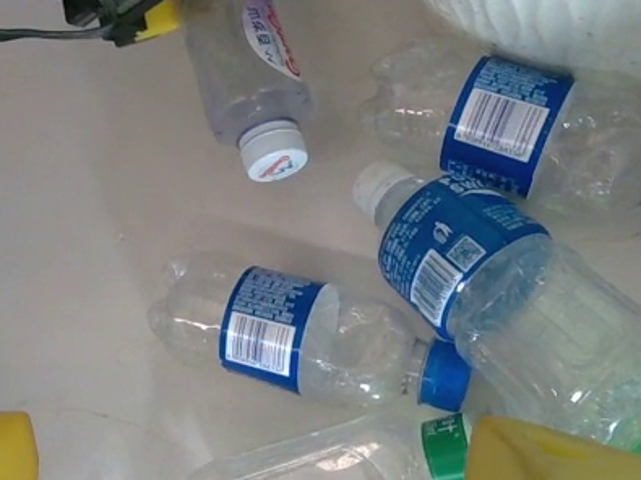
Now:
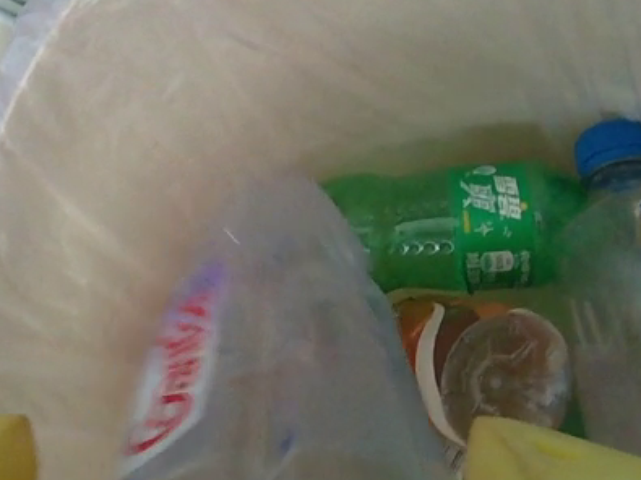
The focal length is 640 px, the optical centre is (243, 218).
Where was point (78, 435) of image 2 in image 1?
out of view
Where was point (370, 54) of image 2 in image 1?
out of view
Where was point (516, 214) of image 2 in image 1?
out of view
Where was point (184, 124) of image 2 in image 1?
out of view
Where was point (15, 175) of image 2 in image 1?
out of view
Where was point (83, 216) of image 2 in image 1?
out of view
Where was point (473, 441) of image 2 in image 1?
on the gripper
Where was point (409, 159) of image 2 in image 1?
out of view
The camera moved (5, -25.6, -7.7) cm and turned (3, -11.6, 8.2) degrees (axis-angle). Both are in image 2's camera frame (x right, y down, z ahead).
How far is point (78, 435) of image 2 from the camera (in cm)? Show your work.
Match in image 1: out of view, so can't triangulate
Depth by eye: about 24.2 cm
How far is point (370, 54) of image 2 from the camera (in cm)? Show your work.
Match in image 1: out of view, so can't triangulate
Depth by eye: about 25.6 cm
